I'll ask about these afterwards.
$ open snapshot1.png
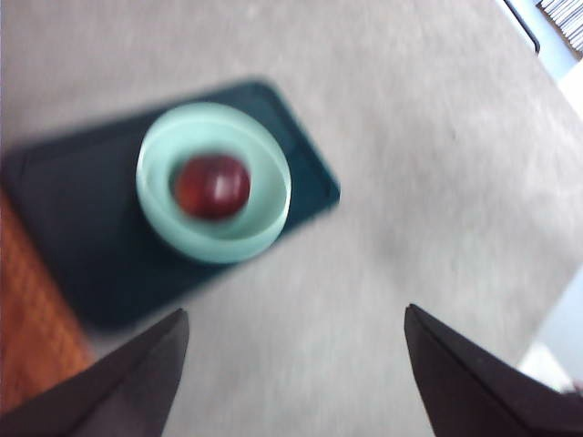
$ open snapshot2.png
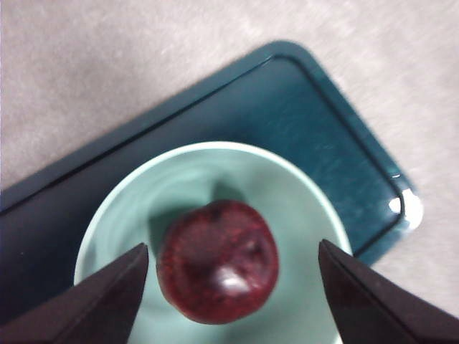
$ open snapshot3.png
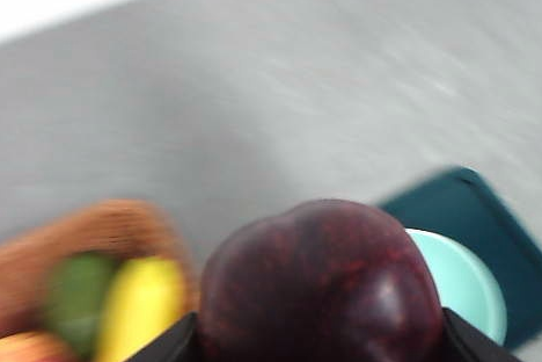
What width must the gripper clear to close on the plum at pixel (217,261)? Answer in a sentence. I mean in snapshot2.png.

The plum at pixel (217,261) is roughly 2.4 inches across.

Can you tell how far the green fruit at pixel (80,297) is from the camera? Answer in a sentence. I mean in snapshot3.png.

The green fruit at pixel (80,297) has a depth from the camera of 14.5 inches.

